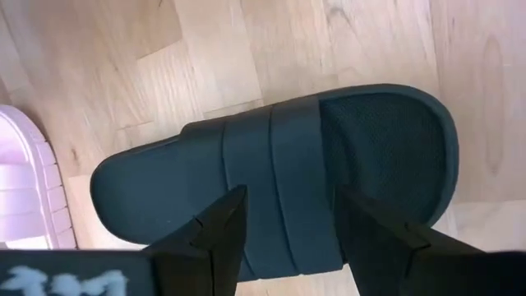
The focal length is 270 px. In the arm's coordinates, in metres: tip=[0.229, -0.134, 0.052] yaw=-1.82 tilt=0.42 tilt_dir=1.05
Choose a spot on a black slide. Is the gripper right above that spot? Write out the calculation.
Black slide: at (279, 181)
Where the gripper would land: (298, 184)
Error right in the image ≈ -0.008 m
Error up in the image ≈ 0.001 m
Image right, in the arm's axes = (cos(yaw), sin(yaw)) = (cos(-1.82), sin(-1.82)) = (-0.247, -0.969)
Image up, in the arm's axes = (-sin(yaw), cos(yaw)) = (0.969, -0.247)
Move = error right · image right + error up · image up = -0.008 · (-0.247, -0.969) + 0.001 · (0.969, -0.247) = (0.003, 0.008) m
Goal = tip + move = (0.229, -0.134) + (0.003, 0.008) = (0.232, -0.126) m
Length of the move = √(0.003² + 0.008²) = 0.009 m
Lined up (within 0.02 m)? 0.009 < 0.02, so yes
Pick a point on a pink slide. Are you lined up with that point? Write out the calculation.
Pink slide: at (24, 189)
Where the gripper would land: (298, 184)
Error right in the image ≈ -0.268 m
Error up in the image ≈ -0.052 m
Image right, in the arm's axes = (cos(yaw), sin(yaw)) = (cos(-1.82), sin(-1.82)) = (-0.247, -0.969)
Image up, in the arm's axes = (-sin(yaw), cos(yaw)) = (0.969, -0.247)
Move = error right · image right + error up · image up = -0.268 · (-0.247, -0.969) + (-0.052) · (0.969, -0.247) = (0.016, 0.273) m
Goal = tip + move = (0.229, -0.134) + (0.016, 0.273) = (0.245, 0.139) m
Length of the move = √(0.016² + 0.273²) = 0.273 m
Lined up (within 0.02 m)? 0.273 ≥ 0.02, so no
